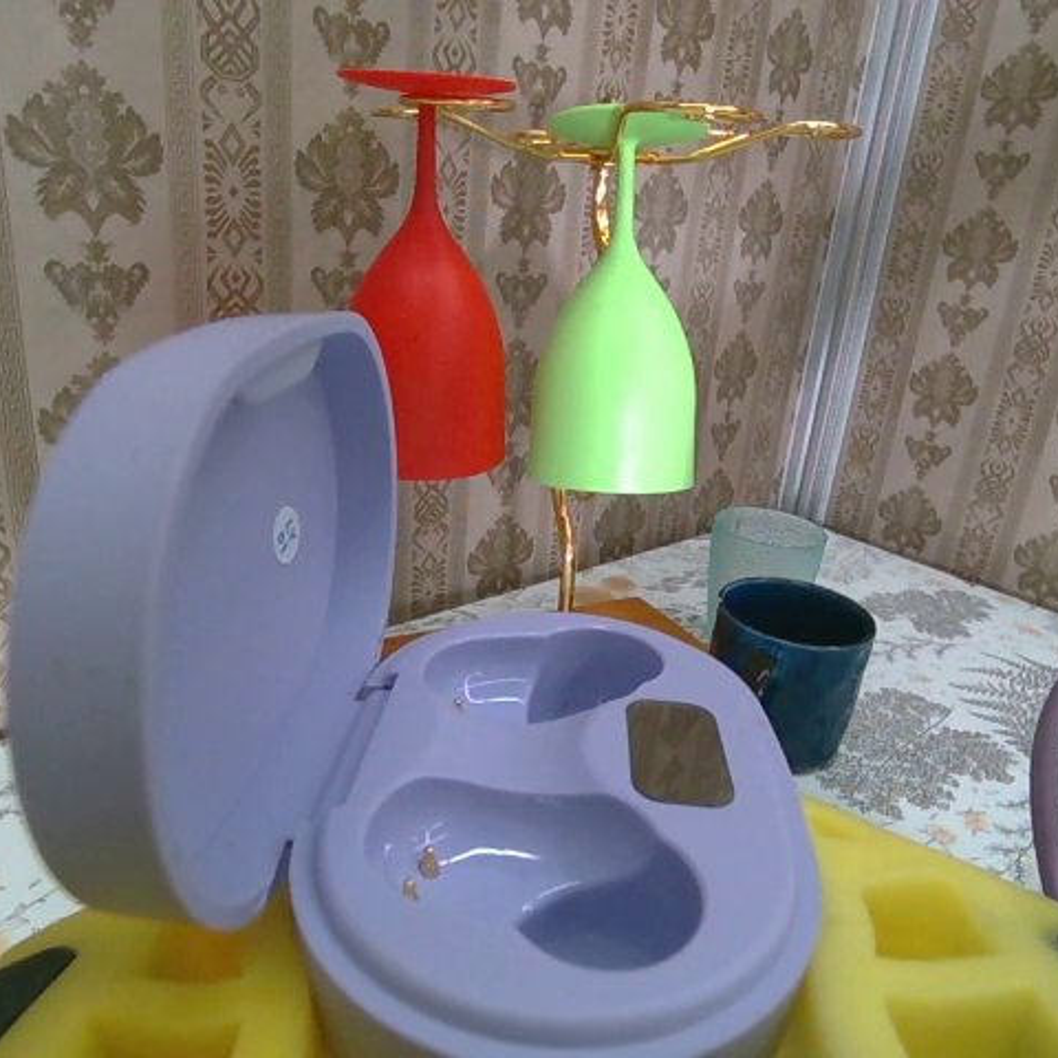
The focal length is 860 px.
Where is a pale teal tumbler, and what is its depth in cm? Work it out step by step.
Pixel: (763, 552)
Endpoints: (707, 566), (817, 576)
Span in pixels = sqrt((817 - 707)^2 + (576 - 566)^2) = 110 px
True span ≈ 7.2 cm
Distance from the camera = focal length * true span / span in pixels = 860 * 7.2 / 110 = 56.3 cm
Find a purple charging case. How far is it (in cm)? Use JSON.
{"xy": [563, 882], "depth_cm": 6.6}
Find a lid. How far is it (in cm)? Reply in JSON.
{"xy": [199, 640], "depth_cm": 6.4}
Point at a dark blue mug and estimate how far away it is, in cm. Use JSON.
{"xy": [794, 664], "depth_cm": 45.6}
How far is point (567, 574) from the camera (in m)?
0.530
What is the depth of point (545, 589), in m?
0.698
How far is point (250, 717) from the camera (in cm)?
7.2
